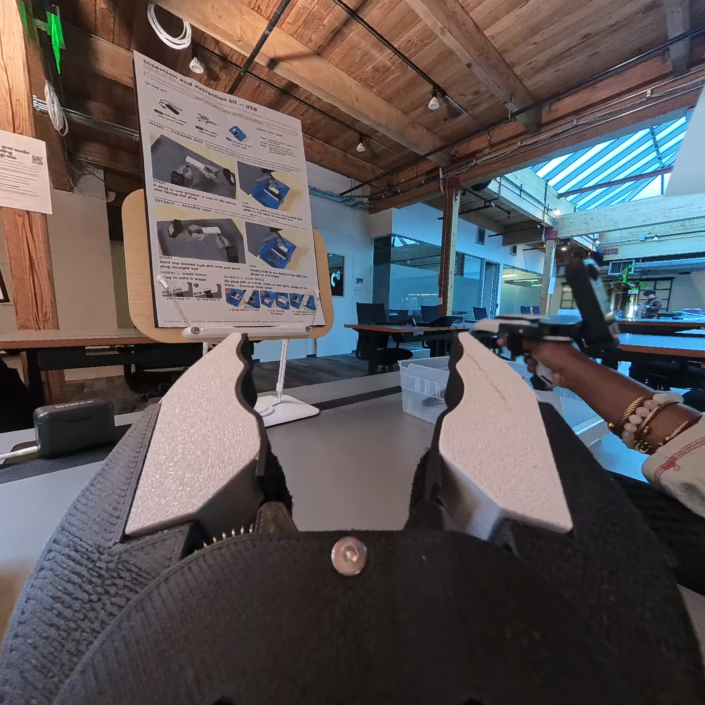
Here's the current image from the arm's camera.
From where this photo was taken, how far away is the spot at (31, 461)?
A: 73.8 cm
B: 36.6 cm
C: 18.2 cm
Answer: B: 36.6 cm
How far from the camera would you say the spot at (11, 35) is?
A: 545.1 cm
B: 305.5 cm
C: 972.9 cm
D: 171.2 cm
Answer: D: 171.2 cm
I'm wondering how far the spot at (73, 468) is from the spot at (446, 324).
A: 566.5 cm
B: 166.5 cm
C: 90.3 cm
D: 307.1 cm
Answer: D: 307.1 cm
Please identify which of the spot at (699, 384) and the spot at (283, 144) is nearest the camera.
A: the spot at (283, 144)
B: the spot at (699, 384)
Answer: A: the spot at (283, 144)
